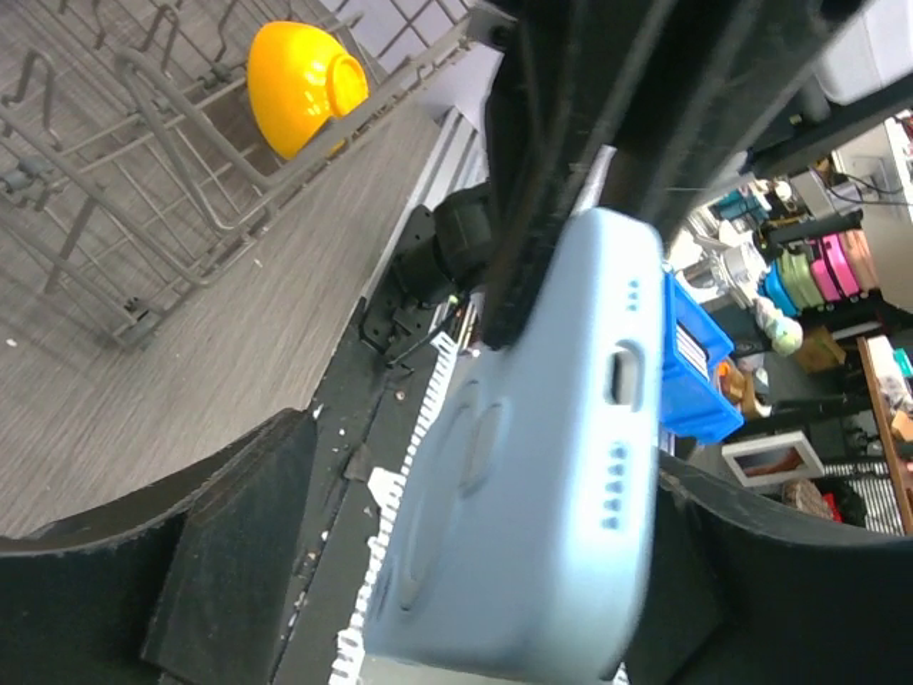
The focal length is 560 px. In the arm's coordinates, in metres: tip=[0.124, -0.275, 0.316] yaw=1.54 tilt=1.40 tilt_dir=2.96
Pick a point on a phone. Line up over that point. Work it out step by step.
Phone: pixel (515, 567)
Where the gripper would land: (127, 537)
Offset right in the picture ≈ -0.038 m (measured in the arm's xy plane; from this camera angle, the point appears right of the landing spot)
Offset up in the picture ≈ -0.044 m
Picture right, in the arm's axes = (cos(yaw), sin(yaw)) = (cos(1.54), sin(1.54)) = (0.031, 1.000)
Picture up, in the arm's axes = (-sin(yaw), cos(yaw)) = (-1.000, 0.031)
Move = offset right · picture right + offset up · picture up = -0.038 · (0.031, 1.000) + (-0.044) · (-1.000, 0.031) = (0.043, -0.039) m
New position = tip + move = (0.124, -0.275) + (0.043, -0.039) = (0.167, -0.314) m
Length of the move = √(0.043² + (-0.039)²) = 0.058 m
Lined up to begin with (within 0.02 m)? 0.058 ≥ 0.02, so no
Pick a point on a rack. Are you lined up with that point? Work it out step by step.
Rack: pixel (144, 181)
Where the gripper would land: (127, 537)
Offset right in the picture ≈ -0.051 m (measured in the arm's xy plane; from this camera angle, the point appears right of the landing spot)
Offset up in the picture ≈ 0.254 m
Picture right, in the arm's axes = (cos(yaw), sin(yaw)) = (cos(1.54), sin(1.54)) = (0.031, 1.000)
Picture up, in the arm's axes = (-sin(yaw), cos(yaw)) = (-1.000, 0.031)
Move = offset right · picture right + offset up · picture up = -0.051 · (0.031, 1.000) + 0.254 · (-1.000, 0.031) = (-0.256, -0.043) m
New position = tip + move = (0.124, -0.275) + (-0.256, -0.043) = (-0.132, -0.318) m
Length of the move = √((-0.256)² + (-0.043)²) = 0.260 m
Lined up (within 0.02 m)? 0.260 ≥ 0.02, so no
